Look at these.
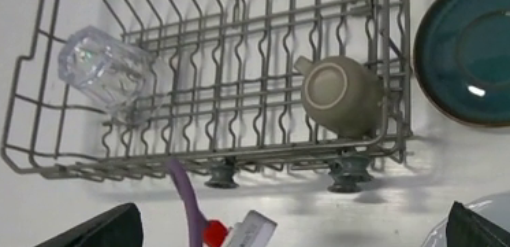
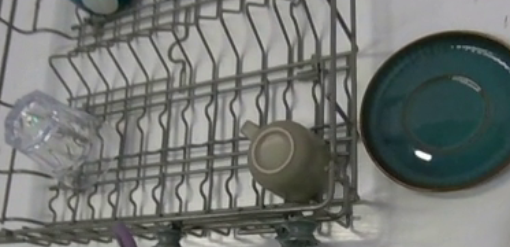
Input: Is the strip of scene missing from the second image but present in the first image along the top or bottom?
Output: bottom
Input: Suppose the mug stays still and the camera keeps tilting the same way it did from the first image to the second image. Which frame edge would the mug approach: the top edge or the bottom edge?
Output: the bottom edge
